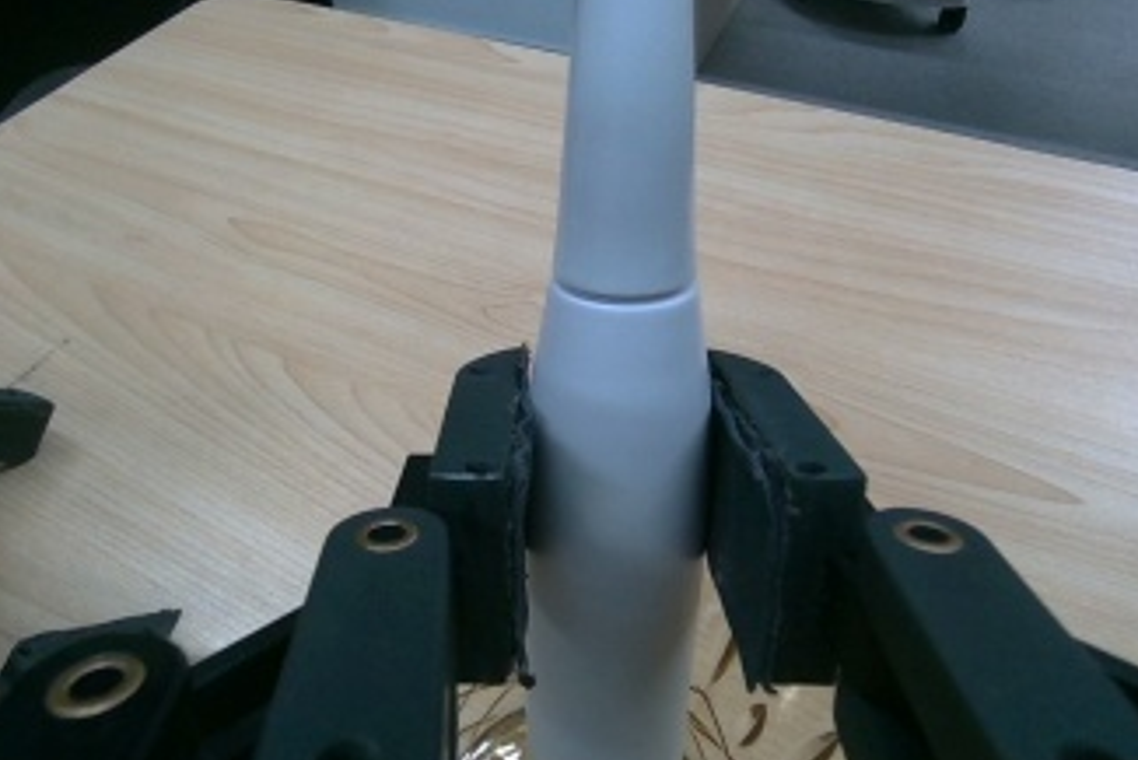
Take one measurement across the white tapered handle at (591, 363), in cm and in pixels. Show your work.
Real span ≈ 2.1 cm
Edges: (530, 362), (705, 365)
Span in pixels = sqrt((705 - 530)^2 + (365 - 362)^2) = 175 px
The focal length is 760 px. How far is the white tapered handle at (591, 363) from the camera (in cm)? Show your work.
Distance = focal length * real span / span in pixels = 760 * 2.1 / 175 = 9.1 cm
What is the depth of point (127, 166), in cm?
34.9
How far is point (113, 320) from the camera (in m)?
0.28
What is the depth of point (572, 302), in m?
0.09
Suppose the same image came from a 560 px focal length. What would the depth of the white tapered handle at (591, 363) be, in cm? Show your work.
Distance = focal length * real span / span in pixels = 560 * 2.1 / 175 = 6.7 cm
